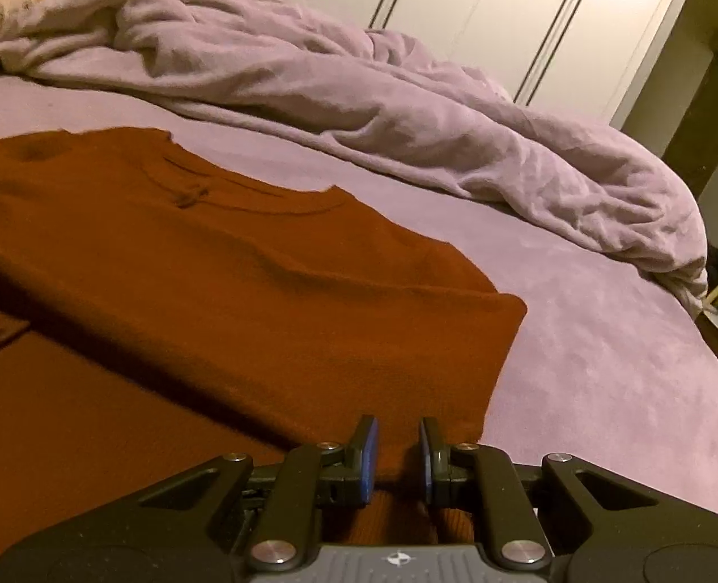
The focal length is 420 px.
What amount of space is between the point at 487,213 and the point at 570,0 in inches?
73.00

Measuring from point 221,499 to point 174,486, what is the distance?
0.013 metres

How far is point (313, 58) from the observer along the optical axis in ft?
1.684

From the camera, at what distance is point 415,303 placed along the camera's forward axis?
0.249m

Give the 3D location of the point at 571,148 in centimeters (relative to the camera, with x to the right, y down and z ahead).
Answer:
(32.5, -23.1, 57.6)

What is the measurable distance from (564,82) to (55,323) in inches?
85.87

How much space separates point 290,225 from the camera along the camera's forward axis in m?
0.292

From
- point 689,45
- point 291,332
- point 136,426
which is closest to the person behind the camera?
point 136,426

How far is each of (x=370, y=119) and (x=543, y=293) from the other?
0.302 meters

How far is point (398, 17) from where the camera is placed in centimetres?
178.1

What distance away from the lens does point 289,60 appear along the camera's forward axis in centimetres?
50.4

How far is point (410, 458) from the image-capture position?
0.468 feet

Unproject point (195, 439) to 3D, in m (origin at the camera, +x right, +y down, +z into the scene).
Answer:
(-0.059, 0.051, 0.135)

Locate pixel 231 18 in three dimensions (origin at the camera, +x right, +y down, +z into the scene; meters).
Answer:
(-0.250, -0.516, 0.651)

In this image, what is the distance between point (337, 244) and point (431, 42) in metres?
1.966

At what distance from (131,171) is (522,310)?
0.309m

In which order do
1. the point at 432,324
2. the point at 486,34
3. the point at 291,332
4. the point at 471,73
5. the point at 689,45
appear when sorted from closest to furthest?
the point at 291,332, the point at 432,324, the point at 471,73, the point at 486,34, the point at 689,45

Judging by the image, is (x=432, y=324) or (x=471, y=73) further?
(x=471, y=73)

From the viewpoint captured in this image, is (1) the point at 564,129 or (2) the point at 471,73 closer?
(1) the point at 564,129

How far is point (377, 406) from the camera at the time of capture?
15.8 cm

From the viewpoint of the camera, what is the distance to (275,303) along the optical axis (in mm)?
217

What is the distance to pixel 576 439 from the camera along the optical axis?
20.5 cm

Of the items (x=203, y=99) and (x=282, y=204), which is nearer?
(x=282, y=204)
